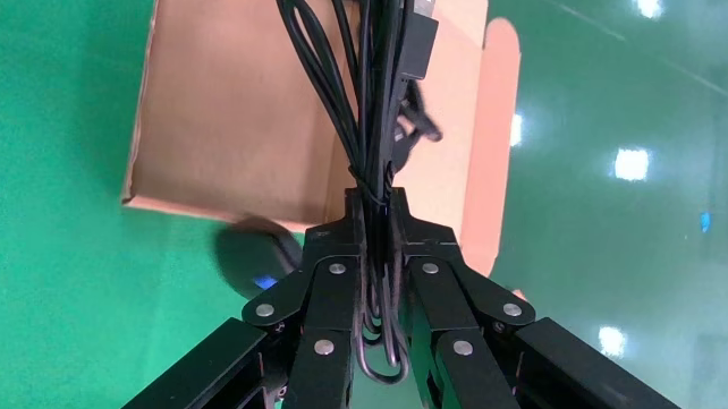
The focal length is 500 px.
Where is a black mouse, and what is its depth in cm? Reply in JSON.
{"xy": [257, 250], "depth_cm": 40.6}
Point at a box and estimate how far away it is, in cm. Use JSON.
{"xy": [238, 152], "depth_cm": 39.6}
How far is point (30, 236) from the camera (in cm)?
32.8
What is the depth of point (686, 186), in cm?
74.3
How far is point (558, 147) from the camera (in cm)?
59.5
